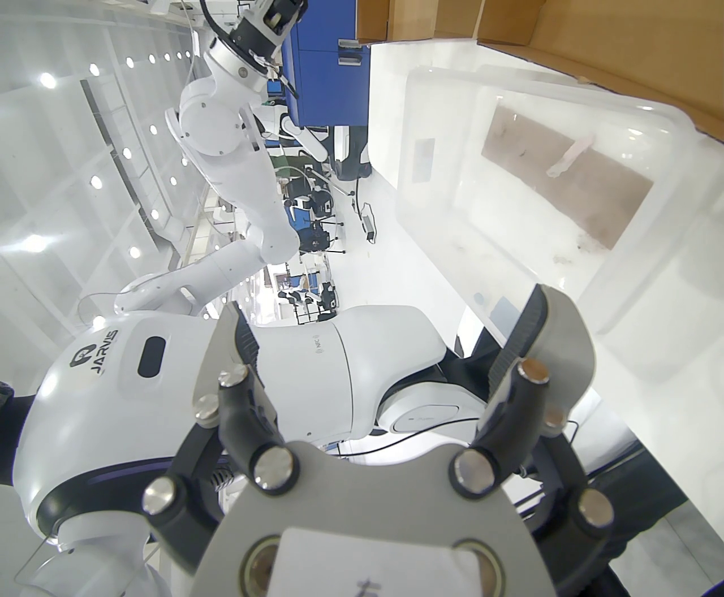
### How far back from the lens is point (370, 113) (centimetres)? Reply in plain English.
Approximately 66.6 centimeters.

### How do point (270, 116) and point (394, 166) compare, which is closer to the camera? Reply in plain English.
The nearer one is point (394, 166).

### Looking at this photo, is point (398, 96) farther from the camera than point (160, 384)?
yes

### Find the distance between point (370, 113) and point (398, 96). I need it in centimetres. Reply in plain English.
Just about 15.9 centimeters.

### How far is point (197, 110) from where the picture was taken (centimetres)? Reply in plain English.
Close to 32.2 centimeters.

